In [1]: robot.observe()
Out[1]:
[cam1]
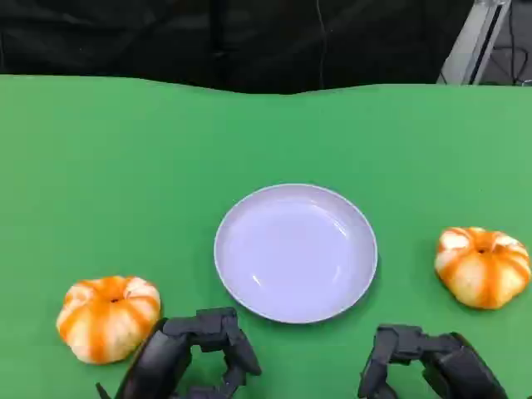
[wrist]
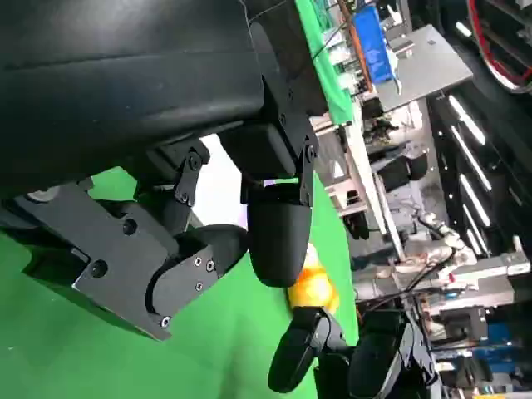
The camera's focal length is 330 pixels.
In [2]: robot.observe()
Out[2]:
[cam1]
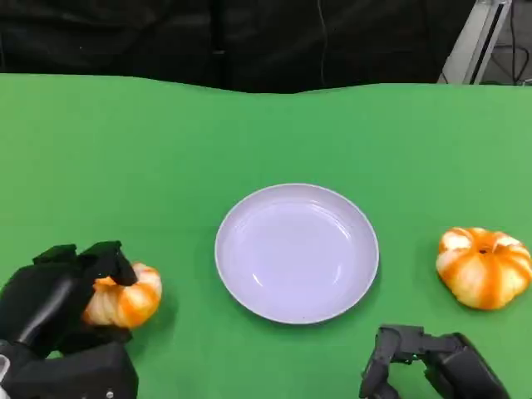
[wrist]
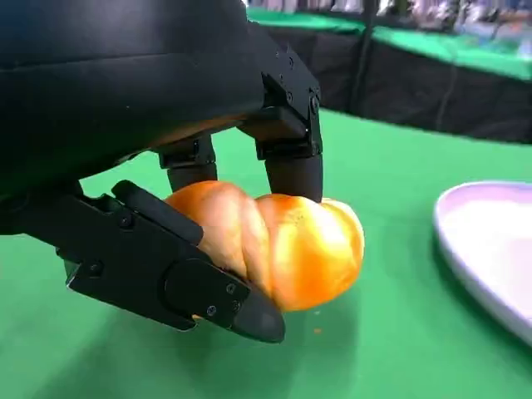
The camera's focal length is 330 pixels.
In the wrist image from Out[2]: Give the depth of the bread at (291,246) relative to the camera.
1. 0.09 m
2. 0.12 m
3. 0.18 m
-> 2. 0.12 m
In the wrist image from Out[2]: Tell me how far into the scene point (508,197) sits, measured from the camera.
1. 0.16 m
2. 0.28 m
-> 2. 0.28 m
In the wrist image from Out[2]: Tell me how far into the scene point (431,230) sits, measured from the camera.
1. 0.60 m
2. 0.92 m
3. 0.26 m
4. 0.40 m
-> 3. 0.26 m
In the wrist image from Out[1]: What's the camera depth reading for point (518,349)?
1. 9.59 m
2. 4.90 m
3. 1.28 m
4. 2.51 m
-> 2. 4.90 m
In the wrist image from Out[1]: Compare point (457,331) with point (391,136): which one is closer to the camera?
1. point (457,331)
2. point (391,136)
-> 1. point (457,331)
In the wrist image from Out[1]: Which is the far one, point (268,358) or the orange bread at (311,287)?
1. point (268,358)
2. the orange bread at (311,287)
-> 2. the orange bread at (311,287)
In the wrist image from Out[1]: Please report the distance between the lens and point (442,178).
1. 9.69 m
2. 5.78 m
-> 2. 5.78 m
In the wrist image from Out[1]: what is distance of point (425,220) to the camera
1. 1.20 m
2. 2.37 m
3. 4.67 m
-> 2. 2.37 m
